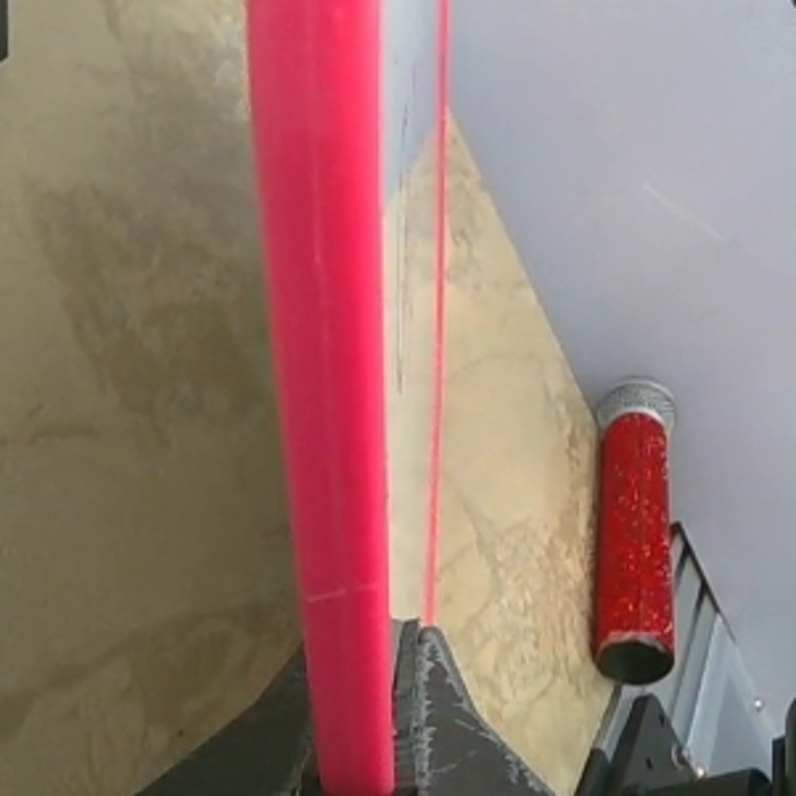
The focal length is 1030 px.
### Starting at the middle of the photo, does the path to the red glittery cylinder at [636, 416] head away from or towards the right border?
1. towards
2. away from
1

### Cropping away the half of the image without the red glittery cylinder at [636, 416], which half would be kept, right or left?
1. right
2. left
1

